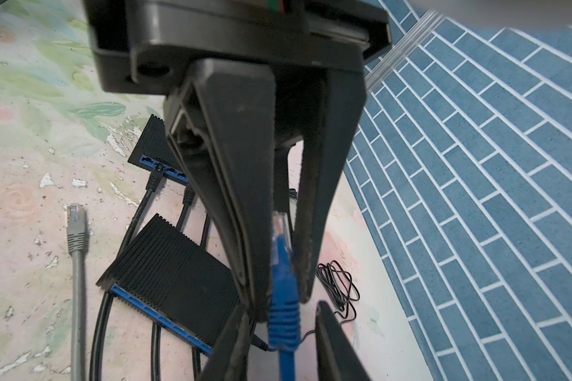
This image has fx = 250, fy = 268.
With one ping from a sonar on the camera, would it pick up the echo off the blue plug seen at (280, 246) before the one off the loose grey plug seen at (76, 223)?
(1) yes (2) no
1
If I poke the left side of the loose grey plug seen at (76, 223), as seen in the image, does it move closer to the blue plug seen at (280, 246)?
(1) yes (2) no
1
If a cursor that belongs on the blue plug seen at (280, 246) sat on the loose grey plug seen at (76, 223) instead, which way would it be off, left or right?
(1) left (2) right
1
